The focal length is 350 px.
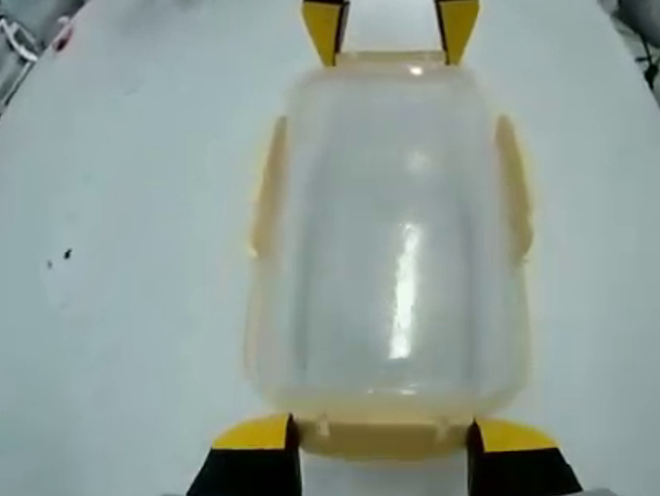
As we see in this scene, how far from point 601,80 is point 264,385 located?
39.6 centimetres

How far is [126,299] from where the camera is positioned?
243 millimetres

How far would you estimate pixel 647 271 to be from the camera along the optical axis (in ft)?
0.578

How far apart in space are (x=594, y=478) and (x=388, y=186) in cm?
23.4

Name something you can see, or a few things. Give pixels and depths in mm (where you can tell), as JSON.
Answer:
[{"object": "white table", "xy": [90, 302], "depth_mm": 251}, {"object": "clear plastic container", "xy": [388, 236]}]

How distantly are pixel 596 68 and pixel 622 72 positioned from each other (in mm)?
40

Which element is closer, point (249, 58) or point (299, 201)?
point (299, 201)

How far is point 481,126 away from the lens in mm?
212

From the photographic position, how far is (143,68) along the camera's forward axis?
1.199ft

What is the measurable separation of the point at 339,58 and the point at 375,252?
0.112 m

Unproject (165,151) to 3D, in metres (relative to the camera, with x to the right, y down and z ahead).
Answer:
(-0.154, -0.087, 0.291)

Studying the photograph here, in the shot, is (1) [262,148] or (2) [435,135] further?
(1) [262,148]

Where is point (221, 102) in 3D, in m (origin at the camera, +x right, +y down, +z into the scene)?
(-0.105, -0.135, 0.301)

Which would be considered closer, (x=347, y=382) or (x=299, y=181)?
(x=347, y=382)

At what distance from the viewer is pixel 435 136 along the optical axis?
8.48 inches

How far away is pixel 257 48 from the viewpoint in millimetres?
324

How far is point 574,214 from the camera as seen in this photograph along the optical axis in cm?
20.3

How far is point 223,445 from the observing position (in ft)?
0.283
